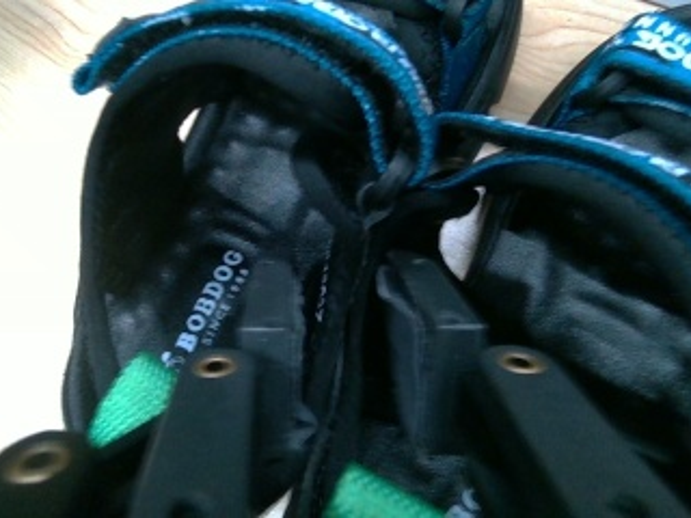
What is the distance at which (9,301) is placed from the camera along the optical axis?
0.153 meters

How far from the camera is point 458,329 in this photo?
0.239 feet

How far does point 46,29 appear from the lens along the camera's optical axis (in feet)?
0.616

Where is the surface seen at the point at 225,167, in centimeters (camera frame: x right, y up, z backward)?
(-3.6, 2.7, -13.7)

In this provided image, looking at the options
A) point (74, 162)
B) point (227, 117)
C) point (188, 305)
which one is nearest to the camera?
point (188, 305)

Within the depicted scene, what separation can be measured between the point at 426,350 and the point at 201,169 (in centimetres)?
9.3

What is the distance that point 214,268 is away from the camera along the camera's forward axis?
119mm

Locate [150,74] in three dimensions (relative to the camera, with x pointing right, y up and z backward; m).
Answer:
(-0.039, 0.037, -0.089)

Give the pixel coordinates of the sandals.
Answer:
[407, 184]

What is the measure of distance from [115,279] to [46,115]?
0.353 ft

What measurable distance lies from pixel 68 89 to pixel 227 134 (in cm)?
9.0

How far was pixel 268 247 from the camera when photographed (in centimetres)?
12.3

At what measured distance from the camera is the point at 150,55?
0.292ft

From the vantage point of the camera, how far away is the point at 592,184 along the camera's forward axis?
0.086m

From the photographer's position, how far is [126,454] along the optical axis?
58 mm

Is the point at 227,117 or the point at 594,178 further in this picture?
the point at 227,117

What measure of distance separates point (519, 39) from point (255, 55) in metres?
0.123

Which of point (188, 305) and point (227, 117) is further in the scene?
point (227, 117)
